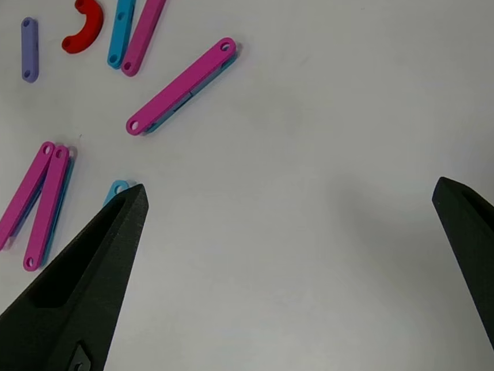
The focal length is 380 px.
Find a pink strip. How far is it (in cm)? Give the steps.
Location: (60, 158)
Edge pixels: (30, 271), (63, 145)
Span in pixels = sqrt((63 - 30)^2 + (271 - 145)^2) = 130 px
Physical span: about 12.9 cm
Distance from the camera = focal length * physical span / span in pixels = 380 * 12.9 / 130 = 37.7 cm
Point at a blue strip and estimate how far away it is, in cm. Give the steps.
Location: (152, 127)
Edge pixels: (146, 133), (237, 55)
Span in pixels = sqrt((237 - 146)^2 + (133 - 55)^2) = 120 px
Physical span: about 11.4 cm
Distance from the camera = focal length * physical span / span in pixels = 380 * 11.4 / 120 = 36.1 cm
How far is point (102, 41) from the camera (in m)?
0.412
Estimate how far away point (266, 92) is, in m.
0.332
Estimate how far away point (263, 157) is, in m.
0.320
